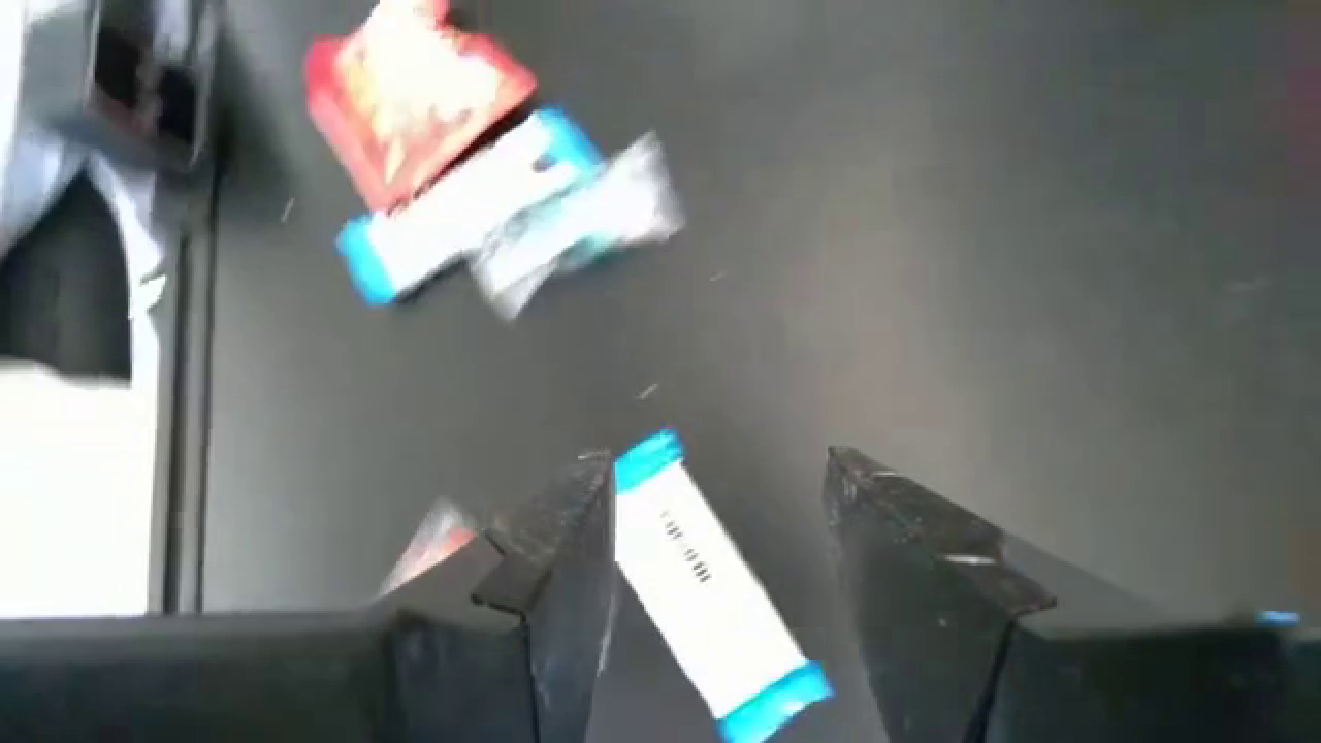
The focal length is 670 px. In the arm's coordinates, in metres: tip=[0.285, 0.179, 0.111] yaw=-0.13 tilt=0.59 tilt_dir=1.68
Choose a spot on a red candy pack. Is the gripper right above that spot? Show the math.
Red candy pack: at (415, 83)
Where the gripper would land: (747, 498)
Gap right in the picture ≈ -0.118 m
Gap up in the picture ≈ 0.152 m
Picture right, in the arm's axes = (cos(yaw), sin(yaw)) = (cos(-0.13), sin(-0.13)) = (0.992, -0.130)
Picture up, in the arm's axes = (-sin(yaw), cos(yaw)) = (0.130, 0.992)
Move = gap right * picture right + gap up * picture up = -0.118 * (0.992, -0.130) + 0.152 * (0.130, 0.992) = (-0.097, 0.166) m
Goal = tip + move = (0.285, 0.179) + (-0.097, 0.166) = (0.188, 0.345) m
Length of the move = sqrt((-0.097)^2 + 0.166^2) = 0.192 m
Lined up (within 0.02 m)? 0.192 >= 0.02, so no
